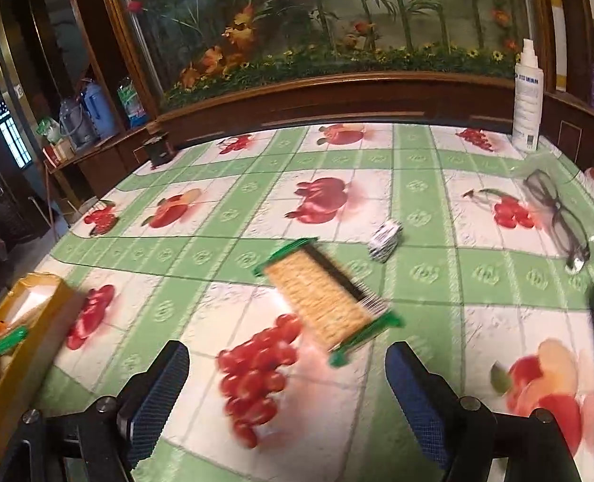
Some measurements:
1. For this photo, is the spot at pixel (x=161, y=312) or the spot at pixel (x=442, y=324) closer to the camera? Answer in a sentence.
Between the spot at pixel (x=442, y=324) and the spot at pixel (x=161, y=312), the nearer to the camera turns out to be the spot at pixel (x=442, y=324).
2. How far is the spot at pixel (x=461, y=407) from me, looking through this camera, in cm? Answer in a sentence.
The spot at pixel (x=461, y=407) sits 6.4 centimetres from the camera.
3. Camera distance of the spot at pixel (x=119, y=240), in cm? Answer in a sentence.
By my estimate, the spot at pixel (x=119, y=240) is 34.8 centimetres from the camera.
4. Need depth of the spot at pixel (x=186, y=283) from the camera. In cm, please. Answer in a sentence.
The spot at pixel (x=186, y=283) lies at roughly 25.1 centimetres from the camera.
